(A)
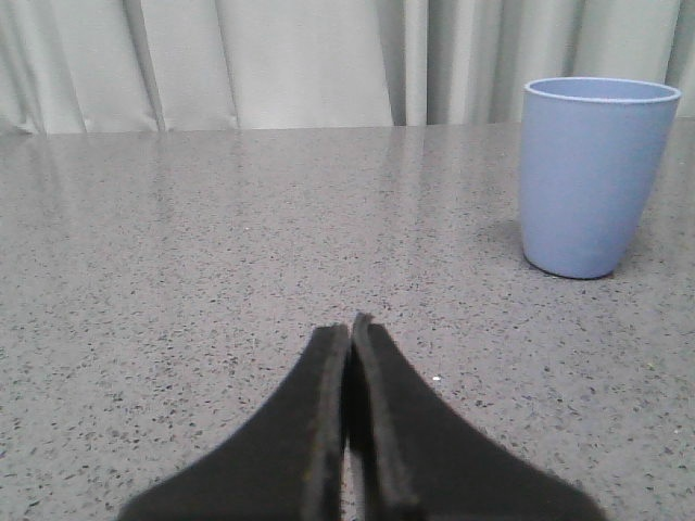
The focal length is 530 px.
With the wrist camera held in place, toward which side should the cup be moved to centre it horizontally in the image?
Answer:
left
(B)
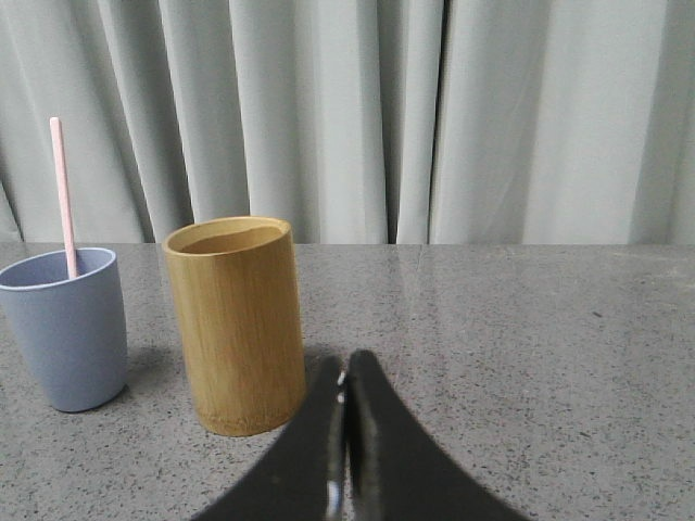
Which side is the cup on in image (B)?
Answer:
left
